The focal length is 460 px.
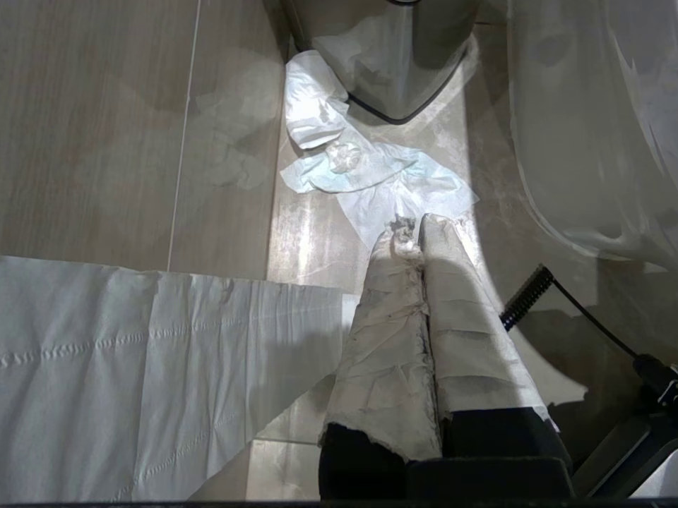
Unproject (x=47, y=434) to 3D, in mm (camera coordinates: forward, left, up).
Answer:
(121, 74, -46)

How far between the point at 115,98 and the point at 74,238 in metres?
0.09

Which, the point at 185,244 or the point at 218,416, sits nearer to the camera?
the point at 218,416

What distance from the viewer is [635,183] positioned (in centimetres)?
33.0

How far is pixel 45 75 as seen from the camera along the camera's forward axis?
238mm

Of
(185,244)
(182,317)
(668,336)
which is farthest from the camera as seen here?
(668,336)

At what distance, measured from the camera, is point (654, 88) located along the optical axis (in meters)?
0.26

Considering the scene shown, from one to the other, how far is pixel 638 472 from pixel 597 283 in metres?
0.31

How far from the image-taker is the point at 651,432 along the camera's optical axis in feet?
1.24

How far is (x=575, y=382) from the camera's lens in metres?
0.59

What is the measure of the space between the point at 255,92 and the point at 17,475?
1.659 ft

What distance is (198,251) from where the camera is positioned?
42.6 cm

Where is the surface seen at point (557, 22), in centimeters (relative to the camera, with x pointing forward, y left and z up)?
(49.8, -24.5, 26.0)

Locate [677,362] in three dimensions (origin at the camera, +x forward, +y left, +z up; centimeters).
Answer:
(58.2, -45.7, -14.6)

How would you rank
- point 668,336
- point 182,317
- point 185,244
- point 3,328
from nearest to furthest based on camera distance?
point 3,328
point 182,317
point 185,244
point 668,336

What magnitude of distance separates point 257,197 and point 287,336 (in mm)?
263

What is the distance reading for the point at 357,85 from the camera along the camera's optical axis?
1.991 ft

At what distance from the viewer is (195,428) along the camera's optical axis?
0.683 feet

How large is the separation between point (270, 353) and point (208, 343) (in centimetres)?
10.7

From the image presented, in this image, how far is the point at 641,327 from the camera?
0.59 m

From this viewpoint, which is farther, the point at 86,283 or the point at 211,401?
the point at 211,401

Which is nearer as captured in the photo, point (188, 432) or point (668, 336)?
point (188, 432)

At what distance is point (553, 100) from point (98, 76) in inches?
18.08
